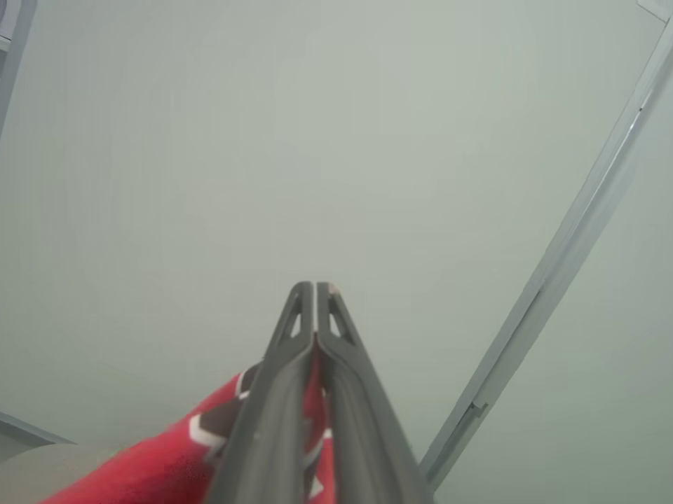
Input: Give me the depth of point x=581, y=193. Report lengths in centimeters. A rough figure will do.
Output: 60 centimeters
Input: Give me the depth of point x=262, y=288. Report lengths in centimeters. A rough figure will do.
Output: 59 centimeters
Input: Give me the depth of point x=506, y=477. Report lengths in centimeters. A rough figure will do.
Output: 69 centimeters
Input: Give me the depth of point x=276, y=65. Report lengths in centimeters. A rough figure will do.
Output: 54 centimeters
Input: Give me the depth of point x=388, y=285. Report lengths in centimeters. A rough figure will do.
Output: 61 centimeters
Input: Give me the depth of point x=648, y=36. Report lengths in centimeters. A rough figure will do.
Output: 57 centimeters
